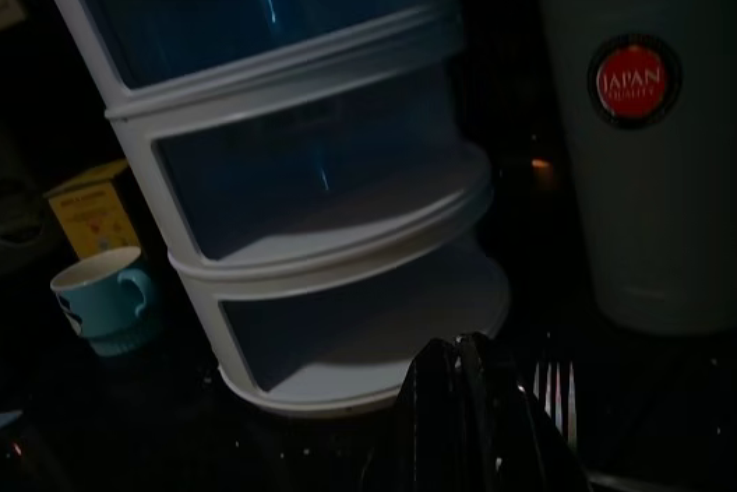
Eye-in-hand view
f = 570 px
Query: How wide must the gripper open to fit around the blue mug in mm?
Result: Around 84mm
Query: Compare the depth of the fork and the blue mug; which is closer to the camera?
Result: The fork
